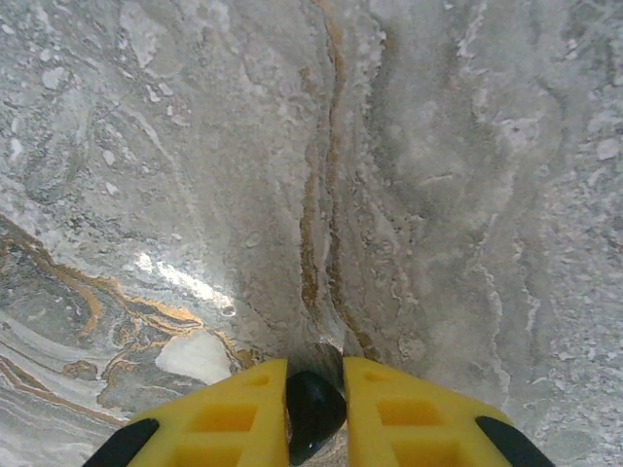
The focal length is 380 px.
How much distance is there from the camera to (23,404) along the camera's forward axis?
0.108 meters

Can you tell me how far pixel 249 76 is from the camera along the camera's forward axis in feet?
0.241

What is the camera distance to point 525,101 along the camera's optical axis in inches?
2.80

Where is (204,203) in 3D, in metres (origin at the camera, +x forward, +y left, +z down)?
(0.083, 0.024, -0.007)

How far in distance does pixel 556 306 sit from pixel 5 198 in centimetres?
12.8

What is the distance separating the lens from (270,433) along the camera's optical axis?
6.1 centimetres

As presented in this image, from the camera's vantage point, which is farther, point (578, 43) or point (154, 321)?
point (154, 321)

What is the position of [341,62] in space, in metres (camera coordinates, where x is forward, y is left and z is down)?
(0.071, -0.005, -0.032)

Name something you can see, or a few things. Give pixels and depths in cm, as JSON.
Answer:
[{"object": "small glossy black earbud", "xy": [312, 409], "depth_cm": 8.9}]

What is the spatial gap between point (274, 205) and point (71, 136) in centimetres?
4.6

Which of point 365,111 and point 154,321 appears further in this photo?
point 154,321

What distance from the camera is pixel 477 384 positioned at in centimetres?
9.3

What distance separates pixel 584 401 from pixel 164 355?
0.105 meters

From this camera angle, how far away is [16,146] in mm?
82

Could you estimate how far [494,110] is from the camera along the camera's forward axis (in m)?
0.072

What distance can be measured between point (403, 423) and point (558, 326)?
44 millimetres

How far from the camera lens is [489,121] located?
2.86 inches
